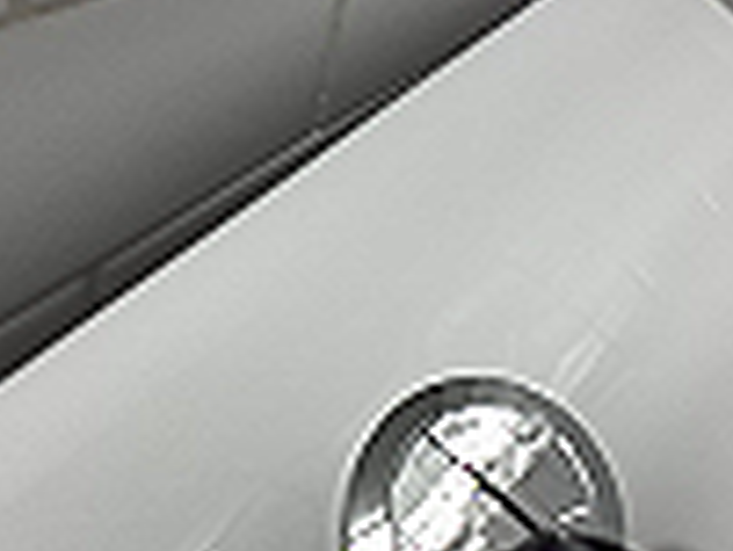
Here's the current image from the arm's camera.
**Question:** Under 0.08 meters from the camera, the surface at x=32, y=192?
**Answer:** no

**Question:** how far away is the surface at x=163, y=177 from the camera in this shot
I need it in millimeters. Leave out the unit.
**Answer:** 215

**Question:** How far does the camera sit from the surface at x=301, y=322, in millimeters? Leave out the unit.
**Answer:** 197

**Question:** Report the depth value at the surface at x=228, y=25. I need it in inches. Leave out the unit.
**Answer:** 7.3

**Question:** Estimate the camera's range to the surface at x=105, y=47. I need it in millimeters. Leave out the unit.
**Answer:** 161

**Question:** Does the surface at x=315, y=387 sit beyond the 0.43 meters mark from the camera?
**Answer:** no

